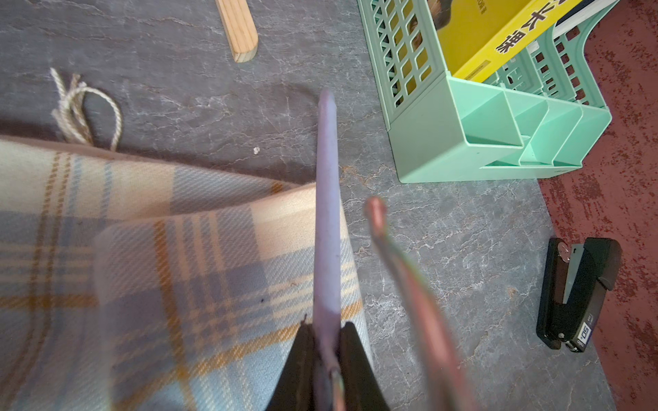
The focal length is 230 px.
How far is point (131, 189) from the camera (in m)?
0.165
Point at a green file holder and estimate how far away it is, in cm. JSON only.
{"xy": [445, 142], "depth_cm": 21.2}
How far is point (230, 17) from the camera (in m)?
0.235
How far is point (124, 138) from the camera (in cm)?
18.3
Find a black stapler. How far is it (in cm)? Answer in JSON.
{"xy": [577, 295], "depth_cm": 28.6}
